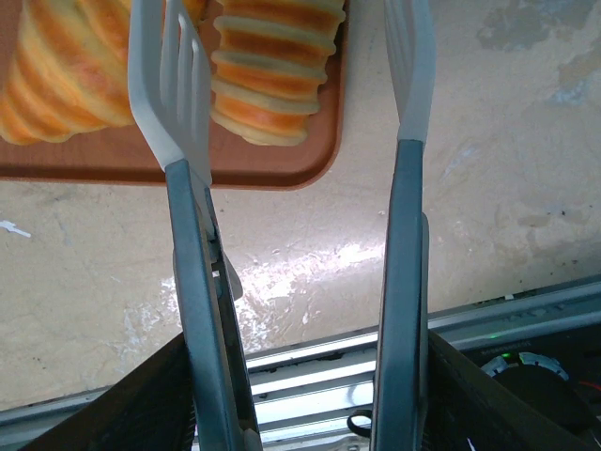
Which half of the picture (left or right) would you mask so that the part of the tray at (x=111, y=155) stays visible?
right
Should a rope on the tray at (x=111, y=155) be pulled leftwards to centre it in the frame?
no
